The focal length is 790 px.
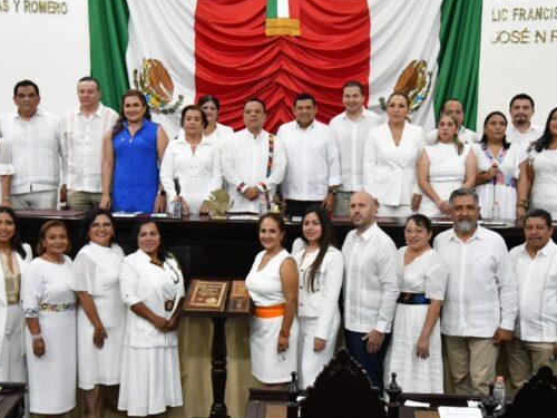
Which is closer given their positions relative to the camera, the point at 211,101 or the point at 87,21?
the point at 211,101

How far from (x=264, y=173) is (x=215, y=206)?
1.05 meters

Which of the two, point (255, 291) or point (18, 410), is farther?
point (255, 291)

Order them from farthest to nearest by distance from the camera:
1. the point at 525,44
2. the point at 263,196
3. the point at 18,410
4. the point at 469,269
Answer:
1. the point at 525,44
2. the point at 263,196
3. the point at 469,269
4. the point at 18,410

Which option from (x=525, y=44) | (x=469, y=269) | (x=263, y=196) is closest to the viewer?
(x=469, y=269)

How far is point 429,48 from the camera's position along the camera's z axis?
8213 millimetres

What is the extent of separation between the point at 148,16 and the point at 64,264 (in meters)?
4.22

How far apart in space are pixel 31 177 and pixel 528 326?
14.1 ft

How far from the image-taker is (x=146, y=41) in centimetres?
857

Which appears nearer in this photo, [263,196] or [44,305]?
[44,305]

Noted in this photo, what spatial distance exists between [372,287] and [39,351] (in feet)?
7.01

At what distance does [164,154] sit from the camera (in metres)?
6.58

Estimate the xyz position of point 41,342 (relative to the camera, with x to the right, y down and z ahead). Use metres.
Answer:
(-1.48, 0.84, 4.96)

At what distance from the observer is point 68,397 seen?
5133 millimetres

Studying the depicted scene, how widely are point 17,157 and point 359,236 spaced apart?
130 inches

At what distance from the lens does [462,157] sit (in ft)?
20.1

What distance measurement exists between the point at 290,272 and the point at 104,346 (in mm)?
1311

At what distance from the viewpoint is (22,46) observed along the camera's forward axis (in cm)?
874

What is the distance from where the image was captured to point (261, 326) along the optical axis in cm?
509

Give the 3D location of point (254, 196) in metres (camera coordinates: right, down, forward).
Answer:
(-0.20, -0.10, 6.64)

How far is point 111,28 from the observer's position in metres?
8.56

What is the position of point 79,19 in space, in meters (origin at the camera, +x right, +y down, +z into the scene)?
(-2.13, -2.02, 8.68)

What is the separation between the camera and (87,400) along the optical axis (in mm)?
5233
